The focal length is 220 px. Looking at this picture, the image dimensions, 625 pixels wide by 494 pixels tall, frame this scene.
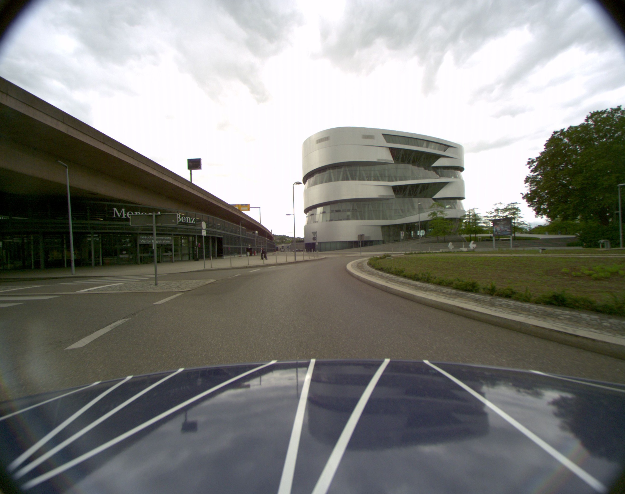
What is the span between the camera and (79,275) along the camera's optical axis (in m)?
16.9

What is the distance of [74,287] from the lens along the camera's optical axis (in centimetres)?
1094

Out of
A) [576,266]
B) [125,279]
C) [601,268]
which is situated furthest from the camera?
[125,279]

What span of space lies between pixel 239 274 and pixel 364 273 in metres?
8.27

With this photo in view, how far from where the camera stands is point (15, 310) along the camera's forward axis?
22.3 ft

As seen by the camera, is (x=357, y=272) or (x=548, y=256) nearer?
(x=357, y=272)

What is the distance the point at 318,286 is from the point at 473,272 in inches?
248

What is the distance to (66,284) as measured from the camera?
41.4 feet

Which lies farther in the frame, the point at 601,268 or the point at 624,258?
the point at 624,258

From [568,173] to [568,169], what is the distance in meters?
0.82

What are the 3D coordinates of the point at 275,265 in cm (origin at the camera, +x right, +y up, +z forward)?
(-353, -143, 2002)

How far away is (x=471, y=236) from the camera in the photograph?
69500 millimetres

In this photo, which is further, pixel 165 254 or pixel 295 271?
pixel 165 254

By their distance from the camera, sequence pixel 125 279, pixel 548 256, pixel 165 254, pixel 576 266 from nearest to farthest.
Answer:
1. pixel 576 266
2. pixel 548 256
3. pixel 125 279
4. pixel 165 254

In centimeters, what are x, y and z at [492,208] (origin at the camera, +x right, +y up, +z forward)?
(5569, 1280, 6817)

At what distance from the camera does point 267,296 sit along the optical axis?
7.55 meters

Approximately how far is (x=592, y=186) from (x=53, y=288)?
6345 cm

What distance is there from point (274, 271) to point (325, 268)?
11.6 feet

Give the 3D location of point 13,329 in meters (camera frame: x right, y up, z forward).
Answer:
(-7.06, -1.87, 5.15)

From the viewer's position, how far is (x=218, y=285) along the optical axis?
34.2ft

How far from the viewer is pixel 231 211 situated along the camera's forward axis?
49416 millimetres

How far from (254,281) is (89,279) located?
1239 centimetres

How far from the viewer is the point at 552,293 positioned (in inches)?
212
